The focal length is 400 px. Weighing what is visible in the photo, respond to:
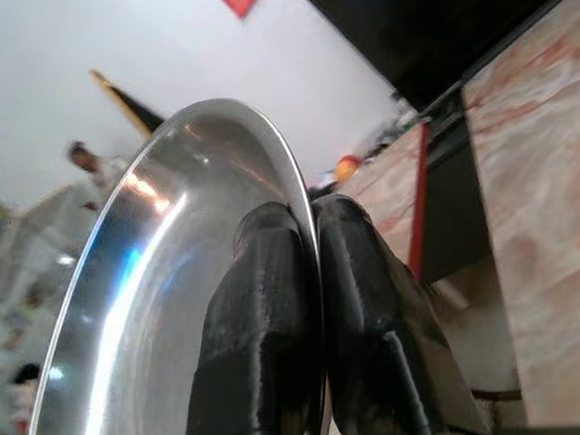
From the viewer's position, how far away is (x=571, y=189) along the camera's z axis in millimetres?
332

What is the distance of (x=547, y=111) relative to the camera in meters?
0.470

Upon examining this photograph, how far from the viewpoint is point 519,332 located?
26.4 centimetres

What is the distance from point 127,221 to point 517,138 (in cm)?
47.1

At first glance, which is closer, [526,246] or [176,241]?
[176,241]

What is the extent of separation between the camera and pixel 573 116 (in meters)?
0.415

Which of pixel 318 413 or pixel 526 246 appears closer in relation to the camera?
pixel 318 413

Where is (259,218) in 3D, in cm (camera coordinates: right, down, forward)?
(-0.7, 0.0, 8.4)

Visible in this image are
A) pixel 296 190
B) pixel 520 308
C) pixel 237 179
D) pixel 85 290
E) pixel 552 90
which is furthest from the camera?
pixel 552 90

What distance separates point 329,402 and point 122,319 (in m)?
0.165

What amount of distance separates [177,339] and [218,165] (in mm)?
82

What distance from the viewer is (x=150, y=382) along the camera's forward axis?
0.185m

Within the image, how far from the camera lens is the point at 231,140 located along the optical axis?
5.77 inches

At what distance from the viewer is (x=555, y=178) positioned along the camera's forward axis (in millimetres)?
363

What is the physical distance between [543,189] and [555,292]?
141 mm

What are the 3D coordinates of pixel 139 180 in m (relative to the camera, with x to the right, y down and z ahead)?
(-0.076, -0.018, 0.200)

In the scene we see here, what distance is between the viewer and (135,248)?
0.687 feet

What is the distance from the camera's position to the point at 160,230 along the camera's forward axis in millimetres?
204

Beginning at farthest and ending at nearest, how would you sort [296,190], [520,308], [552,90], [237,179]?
1. [552,90]
2. [520,308]
3. [237,179]
4. [296,190]

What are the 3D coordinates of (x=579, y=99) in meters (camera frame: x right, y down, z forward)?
(0.322, -0.131, 0.433)

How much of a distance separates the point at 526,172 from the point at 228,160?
0.373 m

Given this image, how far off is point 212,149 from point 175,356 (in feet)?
0.309

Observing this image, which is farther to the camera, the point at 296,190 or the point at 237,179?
the point at 237,179
